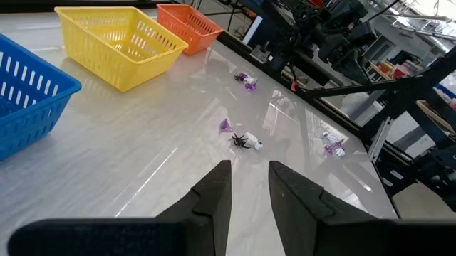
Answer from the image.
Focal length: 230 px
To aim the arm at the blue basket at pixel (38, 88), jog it 17.8 centimetres left and 2.2 centimetres up.
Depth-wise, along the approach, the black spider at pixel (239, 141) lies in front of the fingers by 23.6 centimetres.
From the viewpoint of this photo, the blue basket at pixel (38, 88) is 20.0 centimetres away.
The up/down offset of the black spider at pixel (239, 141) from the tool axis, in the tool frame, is 8.4 centimetres down.
